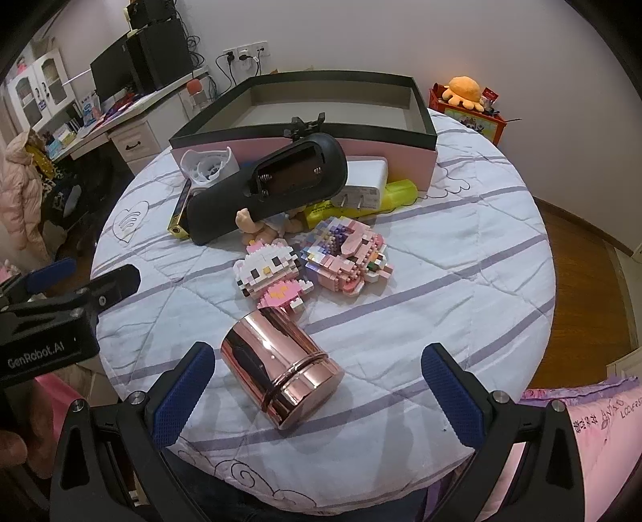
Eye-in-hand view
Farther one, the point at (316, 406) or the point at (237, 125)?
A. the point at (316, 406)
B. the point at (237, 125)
B

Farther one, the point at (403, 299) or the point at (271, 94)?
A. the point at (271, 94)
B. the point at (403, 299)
A

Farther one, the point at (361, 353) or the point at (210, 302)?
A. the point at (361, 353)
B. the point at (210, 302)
B

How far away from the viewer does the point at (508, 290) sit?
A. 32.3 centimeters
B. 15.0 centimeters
B

